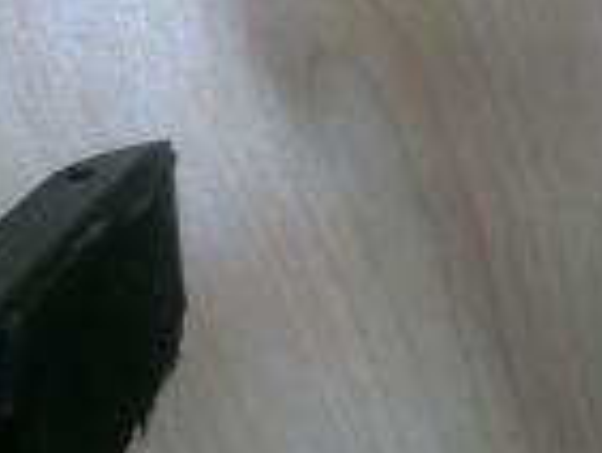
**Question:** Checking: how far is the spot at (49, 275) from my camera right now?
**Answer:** 3.0 in.

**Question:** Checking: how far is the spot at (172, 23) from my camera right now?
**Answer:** 5.6 in.

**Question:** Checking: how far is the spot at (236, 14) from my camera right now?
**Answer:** 5.5 in.

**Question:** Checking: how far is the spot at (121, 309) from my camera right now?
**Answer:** 3.5 in.

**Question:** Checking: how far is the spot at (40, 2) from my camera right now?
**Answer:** 5.6 in.

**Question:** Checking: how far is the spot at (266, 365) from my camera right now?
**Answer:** 6.3 in.

